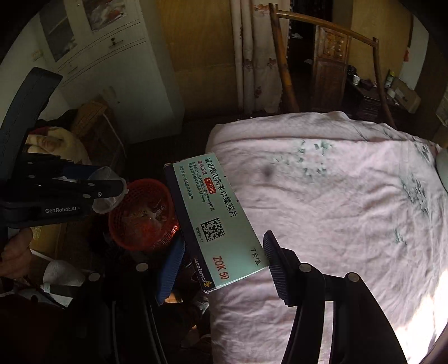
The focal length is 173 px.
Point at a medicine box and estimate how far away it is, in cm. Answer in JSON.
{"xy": [214, 218], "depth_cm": 11.0}
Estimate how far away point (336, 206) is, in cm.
17.8
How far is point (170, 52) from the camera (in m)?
0.99
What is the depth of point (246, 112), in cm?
159.6
